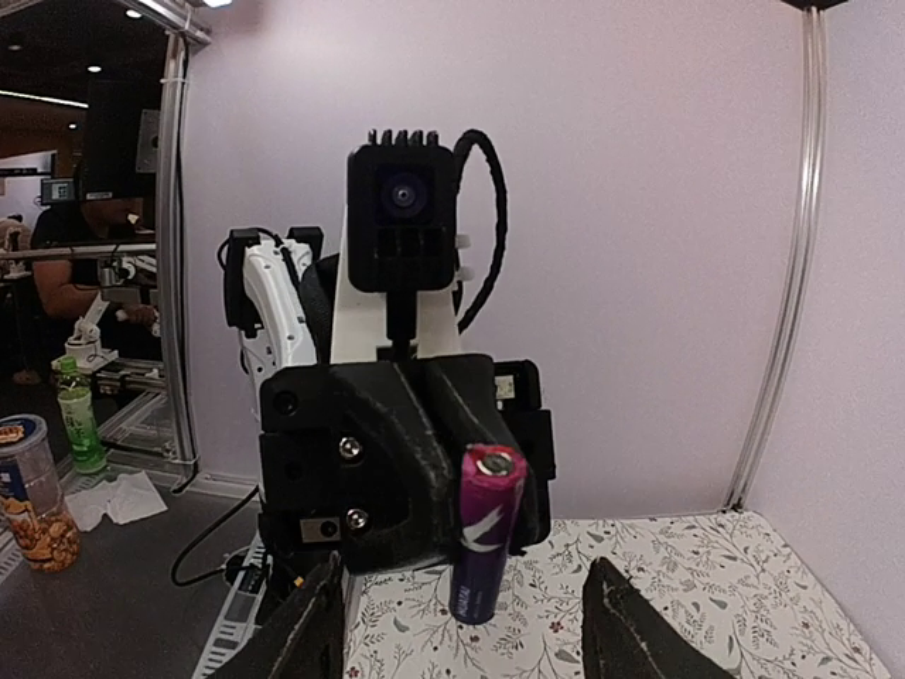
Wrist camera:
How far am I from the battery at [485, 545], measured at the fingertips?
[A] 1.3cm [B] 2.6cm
B

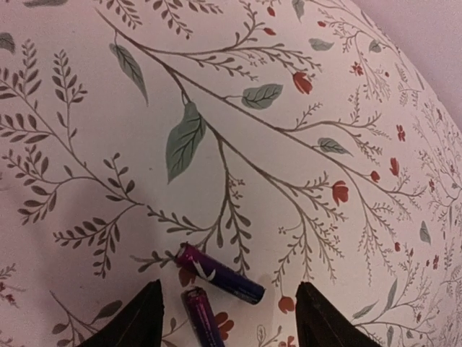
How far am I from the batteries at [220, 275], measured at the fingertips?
1.0cm

